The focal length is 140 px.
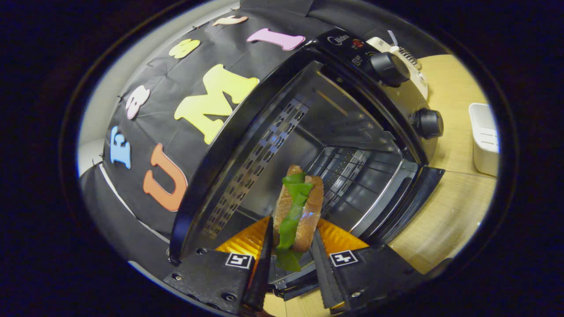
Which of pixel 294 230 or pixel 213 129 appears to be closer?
pixel 294 230

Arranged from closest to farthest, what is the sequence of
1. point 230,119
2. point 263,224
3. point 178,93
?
point 230,119
point 263,224
point 178,93

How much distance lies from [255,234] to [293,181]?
5.9 centimetres

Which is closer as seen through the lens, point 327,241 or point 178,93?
point 327,241

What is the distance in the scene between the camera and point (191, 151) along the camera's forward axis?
49.5cm

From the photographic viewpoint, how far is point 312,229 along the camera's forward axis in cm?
9.7

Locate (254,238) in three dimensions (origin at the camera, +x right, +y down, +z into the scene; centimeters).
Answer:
(-2.2, 6.4, 8.8)

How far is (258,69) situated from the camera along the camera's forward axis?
0.472 m

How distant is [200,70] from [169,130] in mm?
361

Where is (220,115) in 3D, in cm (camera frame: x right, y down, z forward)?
(-26.2, -21.5, 50.1)

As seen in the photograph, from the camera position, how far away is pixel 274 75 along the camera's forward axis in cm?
7.5

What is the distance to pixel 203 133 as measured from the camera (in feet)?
1.642

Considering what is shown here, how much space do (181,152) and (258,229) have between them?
58.1 centimetres

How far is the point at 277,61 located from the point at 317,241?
0.678 m

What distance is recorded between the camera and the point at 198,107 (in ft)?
1.590

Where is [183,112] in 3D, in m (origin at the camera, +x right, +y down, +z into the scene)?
(-0.451, -0.253, 0.475)

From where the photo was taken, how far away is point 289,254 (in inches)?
3.69

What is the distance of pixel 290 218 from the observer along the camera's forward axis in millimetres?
103

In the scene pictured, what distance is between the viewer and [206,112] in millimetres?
493

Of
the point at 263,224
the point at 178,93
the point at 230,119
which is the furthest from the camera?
the point at 178,93

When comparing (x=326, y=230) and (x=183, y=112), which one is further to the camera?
(x=183, y=112)

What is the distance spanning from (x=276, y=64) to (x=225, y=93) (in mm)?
263

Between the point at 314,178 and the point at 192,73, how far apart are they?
0.775 metres
